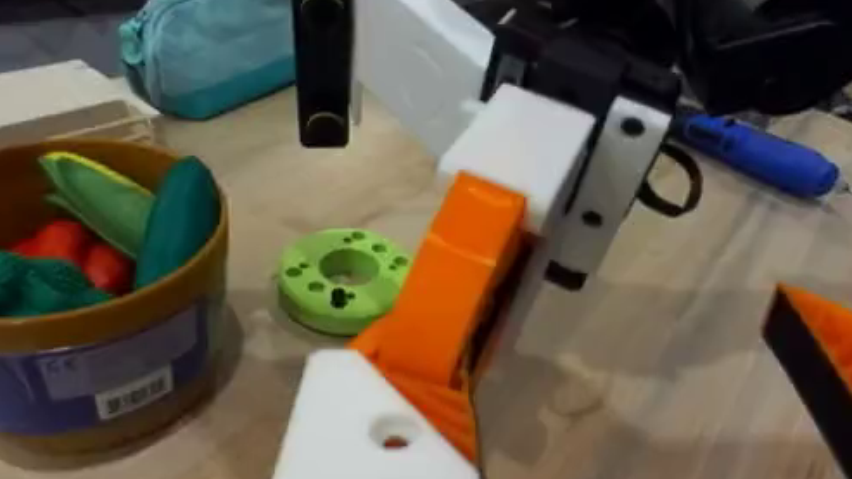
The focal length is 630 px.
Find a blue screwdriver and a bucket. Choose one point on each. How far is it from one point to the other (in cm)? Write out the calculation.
Blue screwdriver: at (759, 149), depth: about 63.4 cm
Bucket: at (85, 377), depth: about 25.3 cm
Offset across the image: about 47.3 cm
Depth offset = 63.4 - 25.3 = 38.1 cm
Total distance = sqrt(offset across the image^2 + depth offset^2) = sqrt(47.3^2 + 38.1^2) = 60.7 cm
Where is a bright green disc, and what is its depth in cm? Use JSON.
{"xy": [341, 277], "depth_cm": 42.1}
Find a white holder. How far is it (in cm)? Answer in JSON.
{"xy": [362, 464], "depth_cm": 10.6}
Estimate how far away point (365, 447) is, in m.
0.109
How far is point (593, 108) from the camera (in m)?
0.198
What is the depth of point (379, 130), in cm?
59.4
